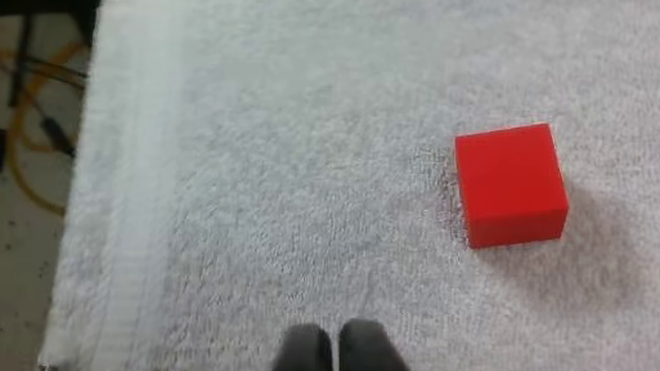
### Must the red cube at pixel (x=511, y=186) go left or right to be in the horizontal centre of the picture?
Left

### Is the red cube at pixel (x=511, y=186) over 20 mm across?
Yes

